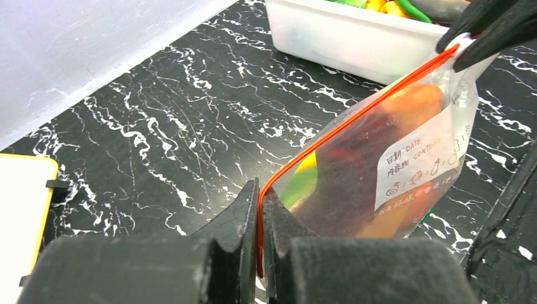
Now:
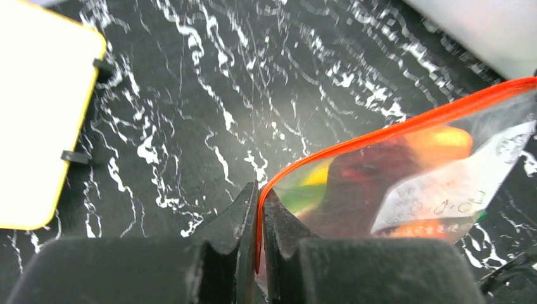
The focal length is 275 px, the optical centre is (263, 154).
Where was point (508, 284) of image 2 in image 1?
[484, 260]
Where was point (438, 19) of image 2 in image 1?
[332, 64]
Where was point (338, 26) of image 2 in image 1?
[257, 93]
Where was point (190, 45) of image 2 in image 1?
[135, 146]
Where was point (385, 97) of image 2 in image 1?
[313, 134]
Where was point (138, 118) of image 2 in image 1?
[97, 223]
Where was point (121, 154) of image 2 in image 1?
hidden
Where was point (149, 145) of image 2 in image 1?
hidden
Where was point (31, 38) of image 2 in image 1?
out of view
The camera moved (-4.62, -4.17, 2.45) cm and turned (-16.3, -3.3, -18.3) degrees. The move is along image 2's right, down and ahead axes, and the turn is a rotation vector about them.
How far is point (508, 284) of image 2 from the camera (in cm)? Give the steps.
Same point in image 1: (484, 260)
Lens distortion: small
With the camera's turn undone = (484, 260) rotated by (16.3, 3.3, 18.3) degrees = (457, 242)
Disparity in x = 457 - 508 = -51 px
Pixels from centre = 457 - 263 = 194 px
Depth = (focal length · move right - pixels from centre · move ahead) / disparity = (275 · (-4.62) - 194 · 2.45) / (-51) = (-1270.5 - 475.3) / (-51) = -1745.8 / (-51) = 34.2 cm
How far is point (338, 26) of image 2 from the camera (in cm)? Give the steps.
Same point in image 1: (257, 93)
Lens distortion: small
With the camera's turn undone = (257, 93) rotated by (16.3, 3.3, 18.3) degrees = (308, 8)
Disparity in x = 308 - 338 = -30 px
Pixels from centre = 308 - 263 = 45 px
Depth = (focal length · move right - pixels from centre · move ahead) / disparity = (275 · (-4.62) - 45 · 2.45) / (-30) = (-1270.5 - 110.25) / (-30) = -1380.75 / (-30) = 46.0 cm
